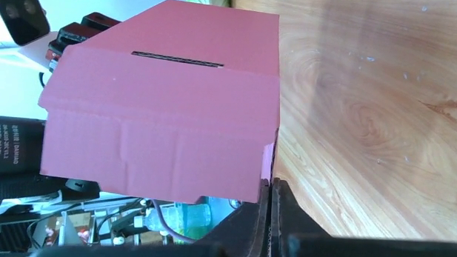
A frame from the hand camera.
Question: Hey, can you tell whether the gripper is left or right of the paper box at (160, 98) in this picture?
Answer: right

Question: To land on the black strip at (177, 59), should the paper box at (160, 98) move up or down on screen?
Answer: up

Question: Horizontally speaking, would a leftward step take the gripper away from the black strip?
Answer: no

